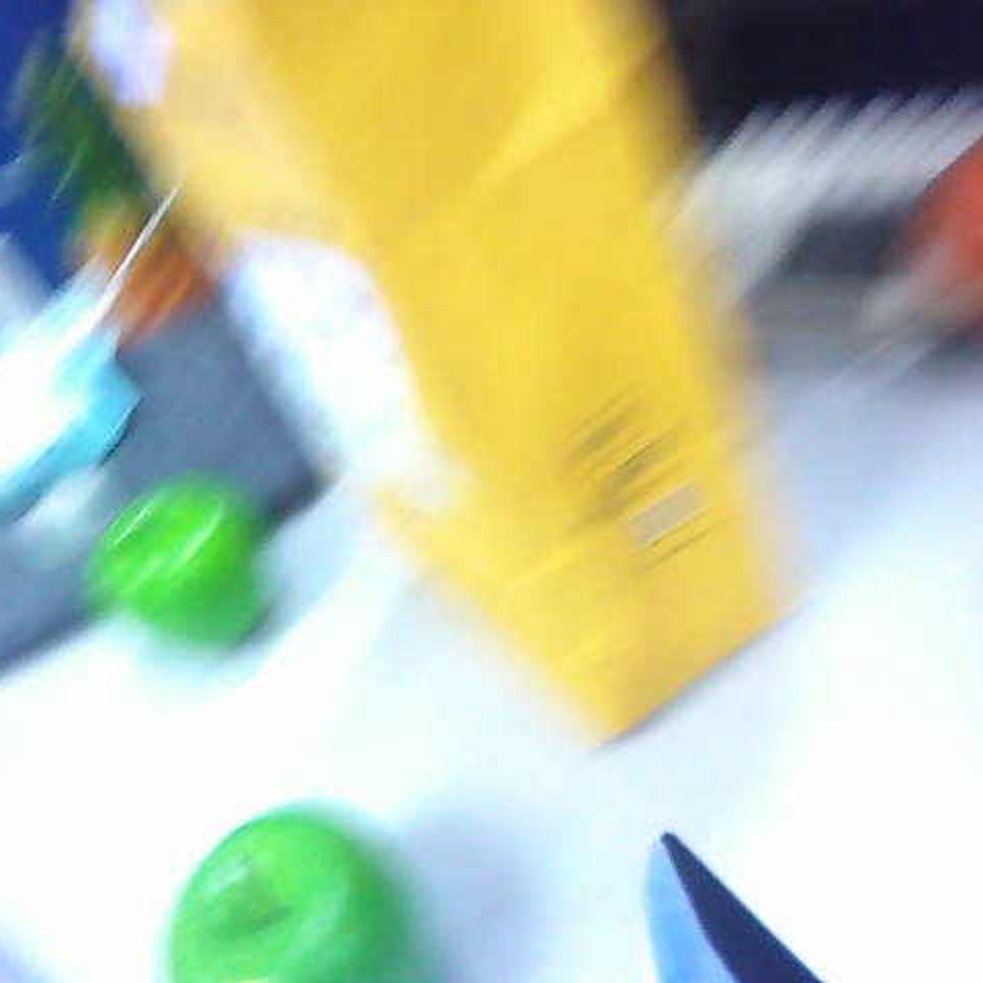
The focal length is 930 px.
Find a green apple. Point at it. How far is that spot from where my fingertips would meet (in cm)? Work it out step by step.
Where the fingertips would meet: pixel (291, 851), depth: about 9.6 cm
Green apple: pixel (291, 902), depth: about 27.1 cm
Ahead = object depth - fingertip depth = 27.1 - 9.6 = 17.5 cm
Right of the fingertips: about -1.6 cm
Down from the fingertips: about 8.3 cm
Total distance = sqrt(ahead^2 + right^2 + down^2) = sqrt(17.5^2 + (-1.6)^2 + 8.3^2) = 19.4 cm
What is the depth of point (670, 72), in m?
0.55
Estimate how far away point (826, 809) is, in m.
0.29
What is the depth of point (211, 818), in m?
0.39
